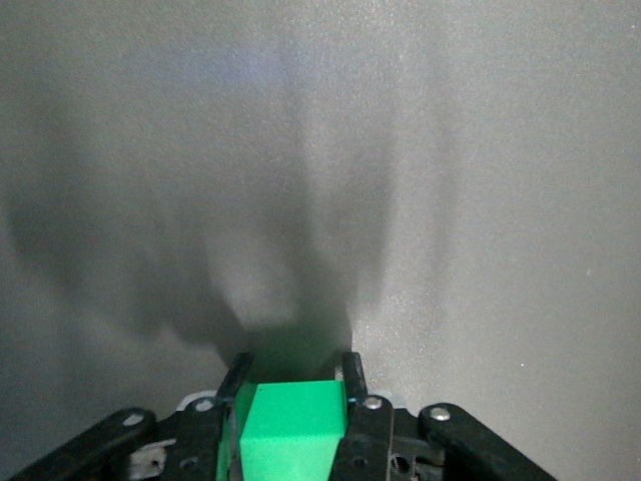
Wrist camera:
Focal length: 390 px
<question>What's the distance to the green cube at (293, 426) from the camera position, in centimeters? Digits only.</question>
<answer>12.4</answer>
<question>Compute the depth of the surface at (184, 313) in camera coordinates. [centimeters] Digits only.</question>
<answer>15.5</answer>
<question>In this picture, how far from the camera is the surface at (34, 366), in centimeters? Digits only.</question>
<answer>15.6</answer>
